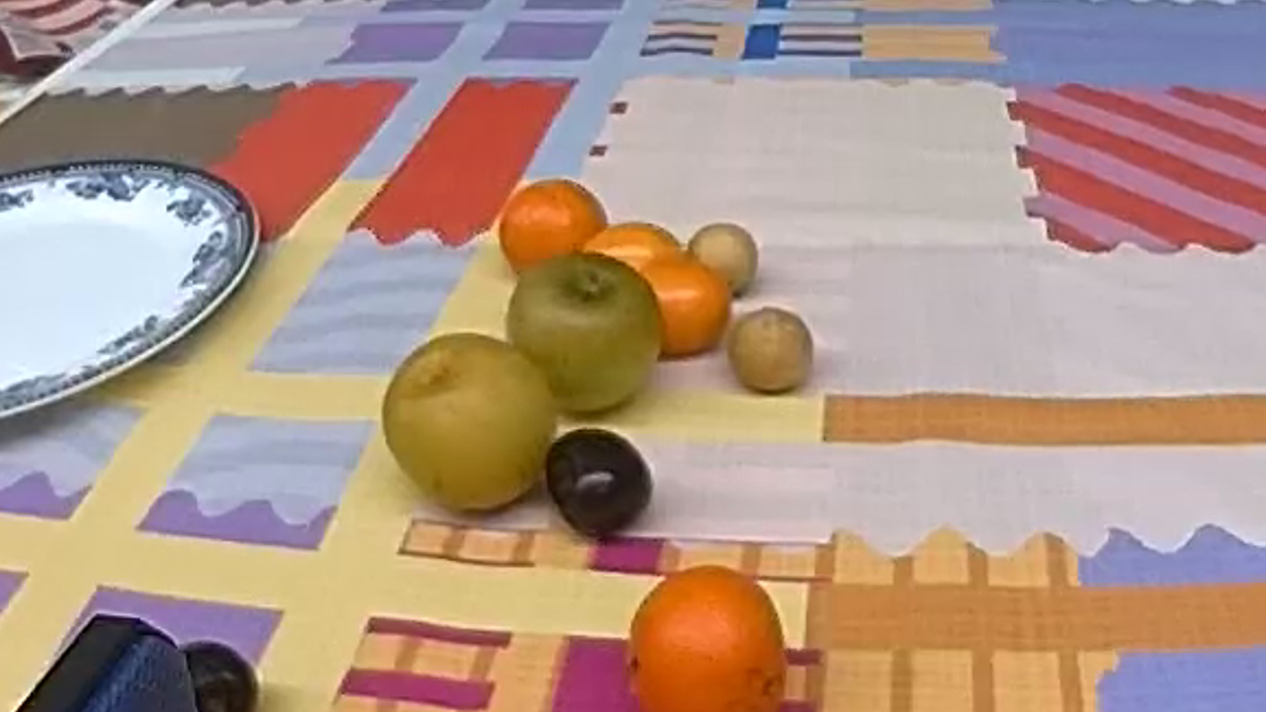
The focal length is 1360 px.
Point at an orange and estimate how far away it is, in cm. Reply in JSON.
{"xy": [708, 658], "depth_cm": 28.4}
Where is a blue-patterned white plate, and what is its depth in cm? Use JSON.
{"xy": [16, 292], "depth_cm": 49.4}
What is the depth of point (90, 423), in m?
0.418
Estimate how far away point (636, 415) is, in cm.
42.3
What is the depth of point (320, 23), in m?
0.788
